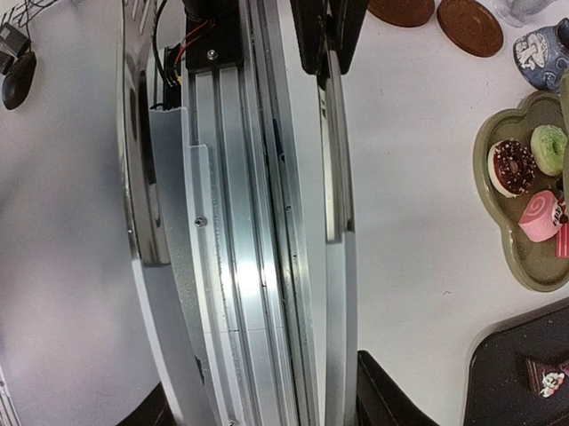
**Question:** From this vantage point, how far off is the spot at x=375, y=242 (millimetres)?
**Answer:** 320 mm

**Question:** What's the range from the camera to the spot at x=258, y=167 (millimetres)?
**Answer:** 325 mm

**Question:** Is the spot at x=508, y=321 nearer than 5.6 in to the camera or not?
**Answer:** no

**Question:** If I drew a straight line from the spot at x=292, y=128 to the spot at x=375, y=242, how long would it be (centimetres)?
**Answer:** 15.7 cm

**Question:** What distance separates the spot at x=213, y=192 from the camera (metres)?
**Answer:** 0.322 m

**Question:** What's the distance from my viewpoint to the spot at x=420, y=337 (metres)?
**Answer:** 0.308 m

